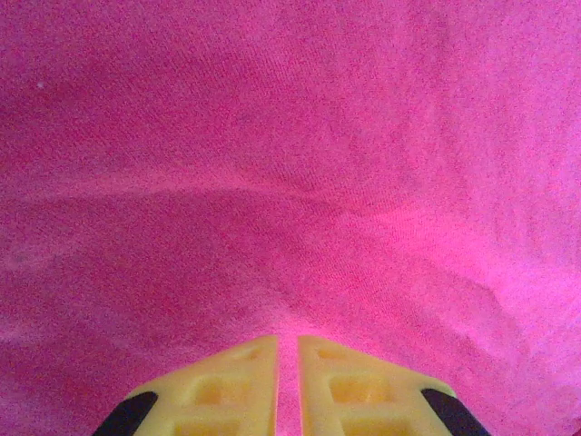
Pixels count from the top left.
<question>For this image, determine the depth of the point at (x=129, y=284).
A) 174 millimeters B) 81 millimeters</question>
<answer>B)</answer>
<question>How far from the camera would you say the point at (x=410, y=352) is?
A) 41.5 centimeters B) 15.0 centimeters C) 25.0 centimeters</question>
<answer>B)</answer>
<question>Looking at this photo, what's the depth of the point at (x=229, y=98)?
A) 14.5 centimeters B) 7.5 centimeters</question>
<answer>B)</answer>
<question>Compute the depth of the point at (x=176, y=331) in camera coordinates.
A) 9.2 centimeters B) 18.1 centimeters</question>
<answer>A)</answer>
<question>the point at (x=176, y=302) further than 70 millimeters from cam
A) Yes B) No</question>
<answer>A)</answer>
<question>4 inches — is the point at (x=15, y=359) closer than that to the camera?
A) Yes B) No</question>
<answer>A)</answer>
